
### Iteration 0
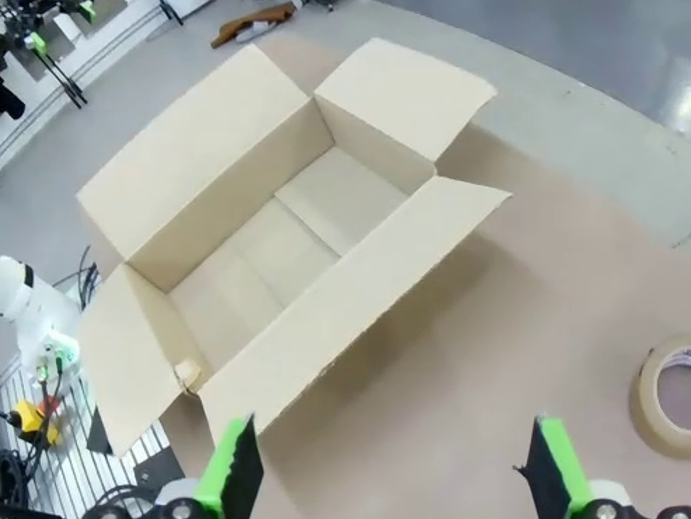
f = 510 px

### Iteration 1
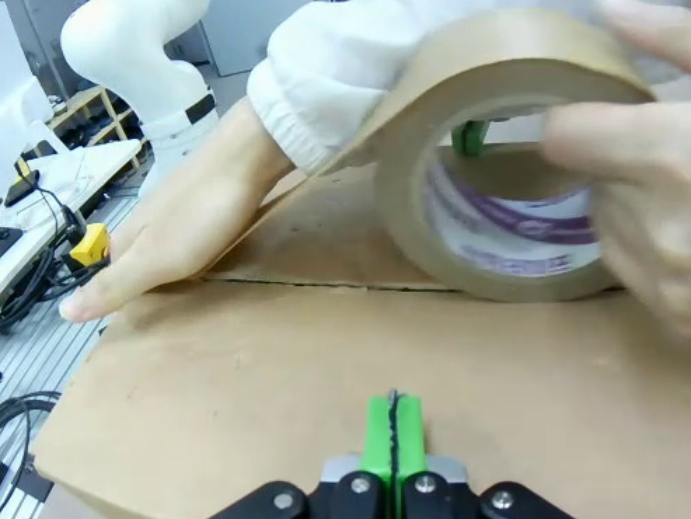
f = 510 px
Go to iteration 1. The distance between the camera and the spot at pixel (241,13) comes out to 342.8 centimetres.
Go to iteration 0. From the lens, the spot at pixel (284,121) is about 66.1 centimetres away.
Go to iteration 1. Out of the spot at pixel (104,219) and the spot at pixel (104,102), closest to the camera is the spot at pixel (104,219).
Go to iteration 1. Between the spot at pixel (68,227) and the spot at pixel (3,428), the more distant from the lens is the spot at pixel (68,227).
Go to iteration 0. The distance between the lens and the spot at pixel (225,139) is 65.3 centimetres.
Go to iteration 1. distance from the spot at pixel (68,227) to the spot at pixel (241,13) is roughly 318.7 centimetres
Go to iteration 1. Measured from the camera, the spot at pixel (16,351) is 67.6 centimetres away.
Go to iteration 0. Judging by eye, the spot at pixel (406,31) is 231.0 centimetres from the camera.
